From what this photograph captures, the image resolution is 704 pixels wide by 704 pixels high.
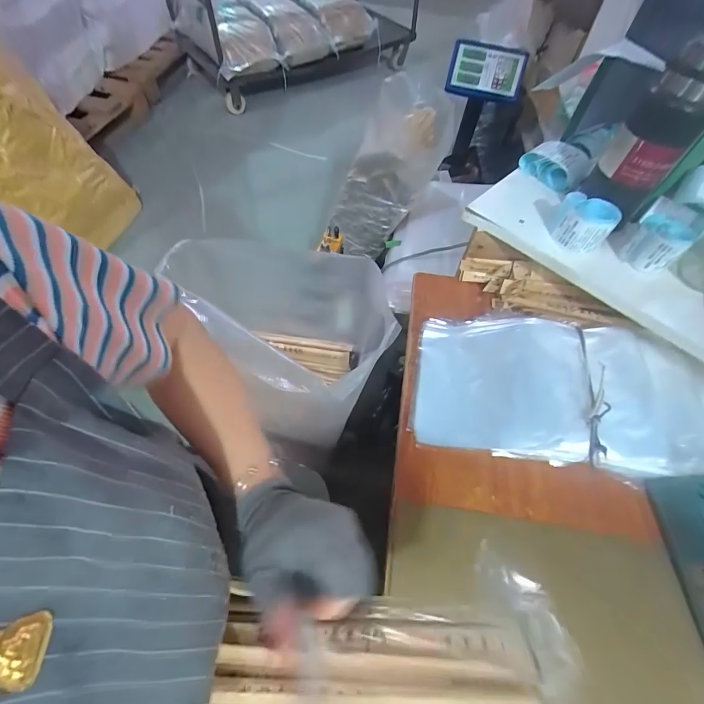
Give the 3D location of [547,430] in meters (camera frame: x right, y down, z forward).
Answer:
(0.242, 0.097, 0.453)

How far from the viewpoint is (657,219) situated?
0.48 meters

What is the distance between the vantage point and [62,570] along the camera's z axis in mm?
157

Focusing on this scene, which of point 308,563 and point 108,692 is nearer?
point 108,692

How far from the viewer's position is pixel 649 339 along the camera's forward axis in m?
0.50

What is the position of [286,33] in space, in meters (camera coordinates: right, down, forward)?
(-0.289, -1.407, 1.622)

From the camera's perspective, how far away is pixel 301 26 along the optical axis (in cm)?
164.2

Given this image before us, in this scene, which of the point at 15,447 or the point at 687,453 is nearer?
the point at 15,447

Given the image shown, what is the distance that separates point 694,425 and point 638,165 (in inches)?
12.80

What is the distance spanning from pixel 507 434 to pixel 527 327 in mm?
157

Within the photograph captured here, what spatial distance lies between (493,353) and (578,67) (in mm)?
435

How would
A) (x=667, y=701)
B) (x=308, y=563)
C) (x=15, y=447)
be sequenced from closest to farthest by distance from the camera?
(x=15, y=447) → (x=308, y=563) → (x=667, y=701)

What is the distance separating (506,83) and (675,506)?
1.24 m

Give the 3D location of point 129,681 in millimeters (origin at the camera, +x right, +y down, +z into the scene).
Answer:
(-104, 153, 171)

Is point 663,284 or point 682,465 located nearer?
point 682,465

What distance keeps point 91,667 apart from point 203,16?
217.4 centimetres

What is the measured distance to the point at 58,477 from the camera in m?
0.15

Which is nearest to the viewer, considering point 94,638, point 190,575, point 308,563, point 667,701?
point 94,638

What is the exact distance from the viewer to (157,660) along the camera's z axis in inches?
7.11

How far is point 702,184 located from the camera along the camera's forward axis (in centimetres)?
50.8

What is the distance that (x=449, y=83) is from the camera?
1157 millimetres

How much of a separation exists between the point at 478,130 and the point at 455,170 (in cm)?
46.0

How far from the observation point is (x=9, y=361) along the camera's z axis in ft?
0.49
